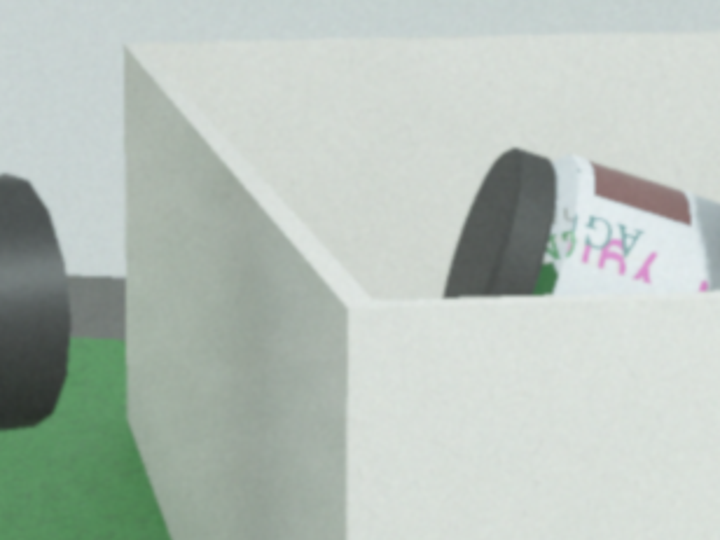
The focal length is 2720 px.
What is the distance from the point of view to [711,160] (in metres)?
1.24

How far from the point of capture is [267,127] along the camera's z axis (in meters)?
1.21

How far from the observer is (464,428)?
24.59 inches

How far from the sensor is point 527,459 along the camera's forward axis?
62.8cm

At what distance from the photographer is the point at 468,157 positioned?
4.018 feet

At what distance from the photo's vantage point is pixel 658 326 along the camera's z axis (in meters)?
0.63

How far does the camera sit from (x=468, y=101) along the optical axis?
1.22 m

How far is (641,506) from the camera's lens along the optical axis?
2.083ft

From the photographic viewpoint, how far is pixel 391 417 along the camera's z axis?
621mm
